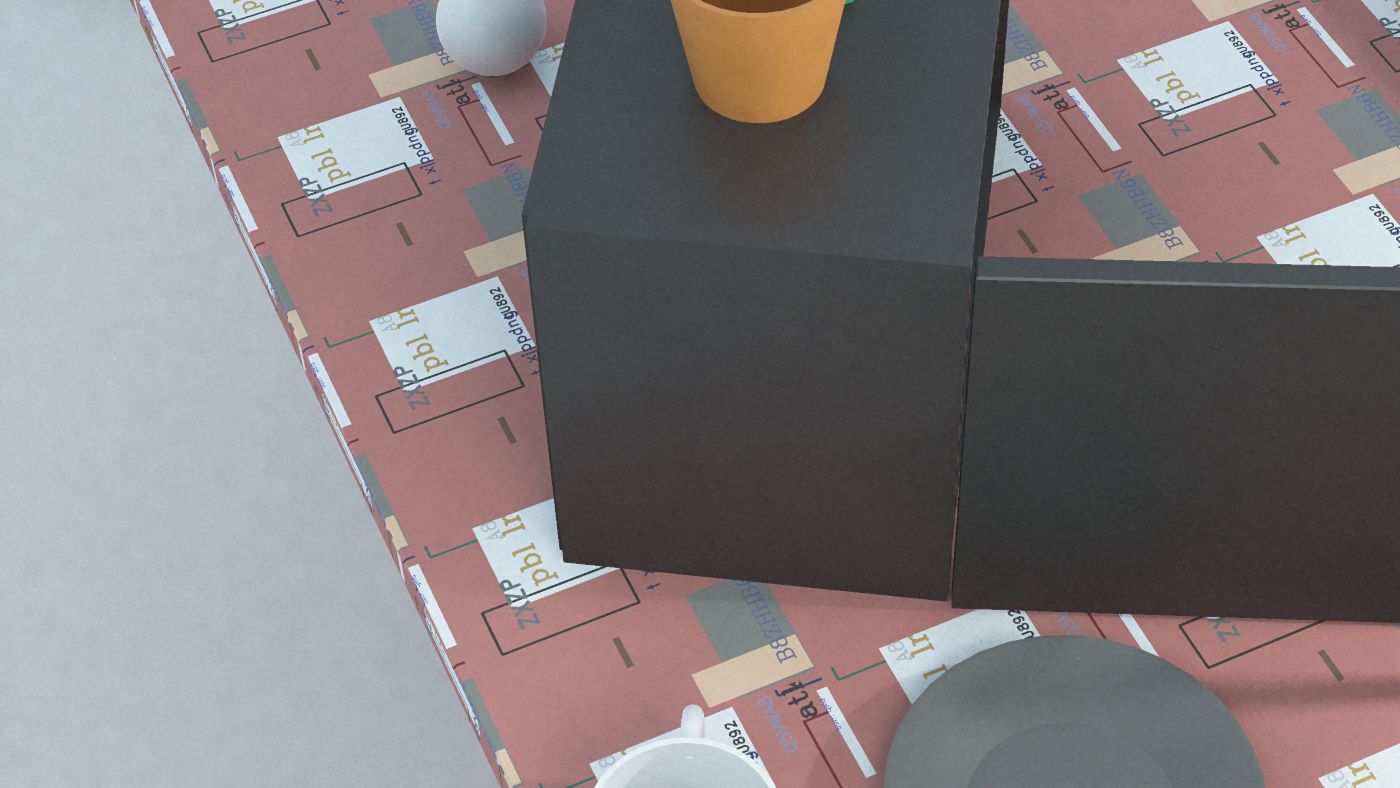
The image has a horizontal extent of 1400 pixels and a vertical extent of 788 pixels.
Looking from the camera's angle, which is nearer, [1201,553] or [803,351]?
[803,351]

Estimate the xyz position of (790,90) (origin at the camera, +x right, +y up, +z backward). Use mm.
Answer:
(42, 140, -1293)

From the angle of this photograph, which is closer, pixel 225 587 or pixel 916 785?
pixel 916 785

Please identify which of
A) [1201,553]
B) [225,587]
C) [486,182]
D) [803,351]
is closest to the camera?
[803,351]

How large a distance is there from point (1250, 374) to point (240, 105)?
2.268 ft

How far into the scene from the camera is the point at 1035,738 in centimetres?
139.3

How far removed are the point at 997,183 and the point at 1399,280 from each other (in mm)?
428

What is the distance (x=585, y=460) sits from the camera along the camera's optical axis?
1.402 metres

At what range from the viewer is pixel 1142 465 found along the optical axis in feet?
4.406

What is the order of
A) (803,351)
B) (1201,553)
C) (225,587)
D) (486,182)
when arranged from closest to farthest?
(803,351)
(1201,553)
(486,182)
(225,587)

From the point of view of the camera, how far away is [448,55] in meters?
1.687

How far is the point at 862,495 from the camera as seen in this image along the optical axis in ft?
4.565

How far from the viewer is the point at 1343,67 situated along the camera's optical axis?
1690mm

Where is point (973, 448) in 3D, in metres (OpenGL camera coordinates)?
(0.131, -0.026, -1.341)

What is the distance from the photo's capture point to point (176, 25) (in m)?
1.742

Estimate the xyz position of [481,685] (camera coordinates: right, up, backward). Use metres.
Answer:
(-0.111, -0.149, -1.427)

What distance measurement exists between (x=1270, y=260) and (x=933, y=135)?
1.200ft

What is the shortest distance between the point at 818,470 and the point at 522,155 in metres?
0.372

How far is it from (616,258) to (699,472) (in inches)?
6.25

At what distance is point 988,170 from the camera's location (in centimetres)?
162.3

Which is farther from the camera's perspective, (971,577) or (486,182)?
(486,182)

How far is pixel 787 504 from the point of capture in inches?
55.36

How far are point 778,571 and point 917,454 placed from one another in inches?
5.09
